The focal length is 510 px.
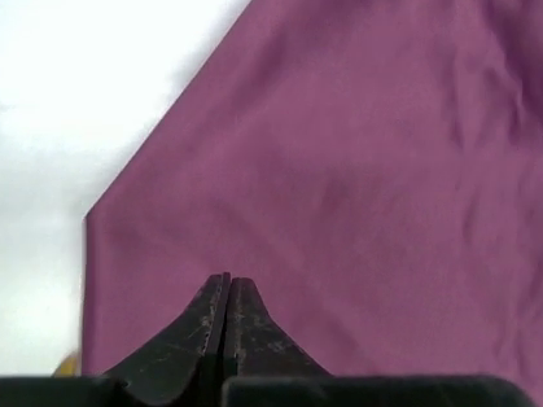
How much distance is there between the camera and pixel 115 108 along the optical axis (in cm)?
22.8

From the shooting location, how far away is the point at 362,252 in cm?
25.0

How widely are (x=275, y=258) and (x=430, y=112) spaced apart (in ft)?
0.33

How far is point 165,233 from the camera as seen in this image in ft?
0.79

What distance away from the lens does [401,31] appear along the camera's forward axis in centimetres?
23.2

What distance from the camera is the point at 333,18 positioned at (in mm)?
227

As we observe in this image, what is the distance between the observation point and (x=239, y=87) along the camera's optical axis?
0.23 m

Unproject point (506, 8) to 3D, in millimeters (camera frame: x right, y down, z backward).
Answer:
(105, -87, -234)

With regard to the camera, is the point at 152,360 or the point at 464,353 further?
the point at 464,353

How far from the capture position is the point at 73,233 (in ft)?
0.78

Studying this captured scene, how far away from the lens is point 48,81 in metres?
0.22

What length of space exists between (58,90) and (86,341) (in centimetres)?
12.2

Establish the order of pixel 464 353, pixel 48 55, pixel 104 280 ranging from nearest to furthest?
pixel 48 55, pixel 104 280, pixel 464 353

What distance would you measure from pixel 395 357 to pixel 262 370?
205 millimetres

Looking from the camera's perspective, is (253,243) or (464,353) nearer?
(253,243)

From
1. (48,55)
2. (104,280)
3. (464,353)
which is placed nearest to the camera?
(48,55)

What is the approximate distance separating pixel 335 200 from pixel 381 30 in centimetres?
7.9

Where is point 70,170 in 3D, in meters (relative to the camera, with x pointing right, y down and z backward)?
(-0.093, -0.015, -0.232)

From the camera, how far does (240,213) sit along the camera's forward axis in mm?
241

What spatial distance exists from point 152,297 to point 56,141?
3.39 inches

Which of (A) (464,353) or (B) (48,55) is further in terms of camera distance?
(A) (464,353)

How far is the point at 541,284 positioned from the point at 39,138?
257mm

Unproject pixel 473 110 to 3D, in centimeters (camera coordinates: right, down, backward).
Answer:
(9.4, -4.3, -24.1)
